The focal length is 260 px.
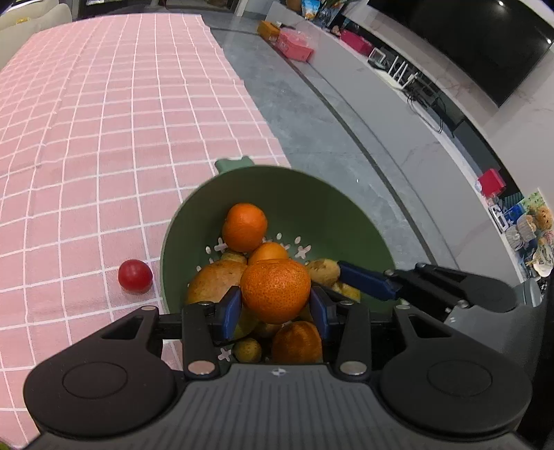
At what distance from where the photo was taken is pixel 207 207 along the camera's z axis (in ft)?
0.664

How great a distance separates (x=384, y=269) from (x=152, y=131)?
0.327 m

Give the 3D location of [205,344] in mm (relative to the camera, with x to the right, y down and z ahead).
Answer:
(-22, 34, 70)

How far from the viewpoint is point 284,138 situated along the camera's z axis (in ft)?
3.537

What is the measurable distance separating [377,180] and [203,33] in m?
0.986

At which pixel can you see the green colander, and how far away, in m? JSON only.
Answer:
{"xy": [194, 222], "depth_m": 0.194}

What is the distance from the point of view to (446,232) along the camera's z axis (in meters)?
1.139

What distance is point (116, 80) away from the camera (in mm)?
324

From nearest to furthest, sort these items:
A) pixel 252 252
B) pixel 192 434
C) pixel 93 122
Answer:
pixel 192 434 → pixel 252 252 → pixel 93 122

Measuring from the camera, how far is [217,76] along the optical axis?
422 millimetres

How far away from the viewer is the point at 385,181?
1.204 meters

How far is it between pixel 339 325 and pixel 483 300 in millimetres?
108

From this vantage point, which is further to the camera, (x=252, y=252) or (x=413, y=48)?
(x=413, y=48)

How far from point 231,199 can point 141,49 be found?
1.606 ft

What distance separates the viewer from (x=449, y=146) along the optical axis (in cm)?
112.2

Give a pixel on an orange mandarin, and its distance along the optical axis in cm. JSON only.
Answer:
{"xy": [275, 290], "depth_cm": 12.9}

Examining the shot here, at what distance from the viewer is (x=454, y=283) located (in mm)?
143

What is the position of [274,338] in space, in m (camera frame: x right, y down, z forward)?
(-0.004, 0.088, 0.200)

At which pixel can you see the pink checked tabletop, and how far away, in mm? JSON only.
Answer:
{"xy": [104, 138], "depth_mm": 263}

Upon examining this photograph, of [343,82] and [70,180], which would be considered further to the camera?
[343,82]
